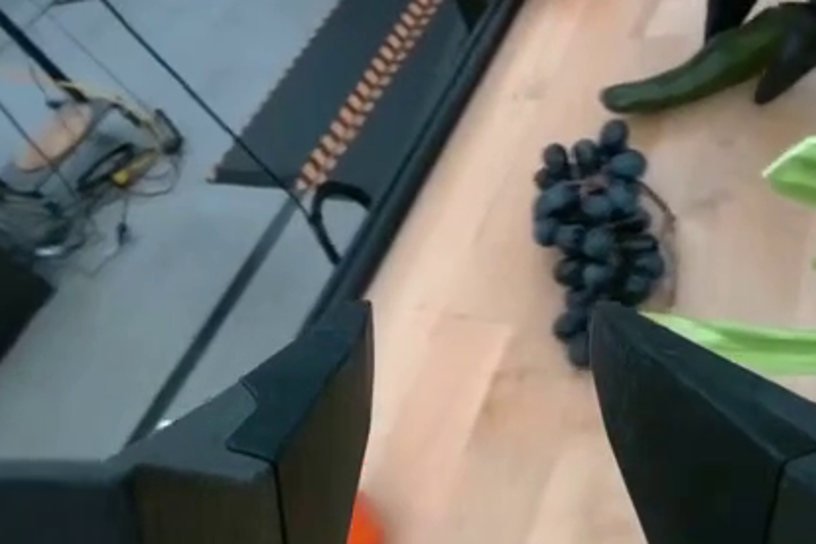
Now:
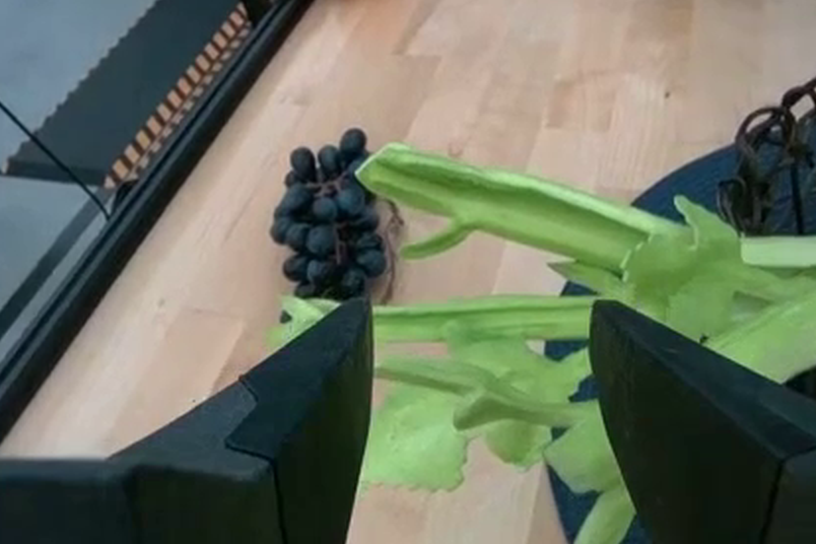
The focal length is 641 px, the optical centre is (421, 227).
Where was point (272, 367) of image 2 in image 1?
on the gripper
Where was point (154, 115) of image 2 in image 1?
[337, 118]
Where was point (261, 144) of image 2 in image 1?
[498, 142]
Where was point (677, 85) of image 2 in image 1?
out of view
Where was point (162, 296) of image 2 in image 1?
[420, 301]
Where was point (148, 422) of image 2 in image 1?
[425, 430]
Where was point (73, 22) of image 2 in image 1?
[261, 38]
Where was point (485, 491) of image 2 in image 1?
out of view
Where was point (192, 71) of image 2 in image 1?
[369, 74]
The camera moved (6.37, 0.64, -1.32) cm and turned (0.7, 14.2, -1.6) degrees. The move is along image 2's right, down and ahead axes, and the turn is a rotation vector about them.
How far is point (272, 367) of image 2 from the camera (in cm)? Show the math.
Match in image 1: it moves with the camera, so can't triangulate
Estimated depth: about 8.0 cm
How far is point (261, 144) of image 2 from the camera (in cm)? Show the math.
Match in image 1: (498, 142)
Lens distortion: small
With the camera's turn undone = (498, 142) rotated by (-0.7, -14.2, 1.6) degrees = (341, 150)
Parallax in x = 341 - 261 = 80 px
Pixels from centre = 341 - 421 = -80 px
Depth = (focal length * move right - pixels from centre * move ahead) / parallax = (641 * 6.37 - (-80) * (-1.32)) / 80 = (4083.17 - 105.6) / 80 = 3977.57 / 80 = 49.7 cm
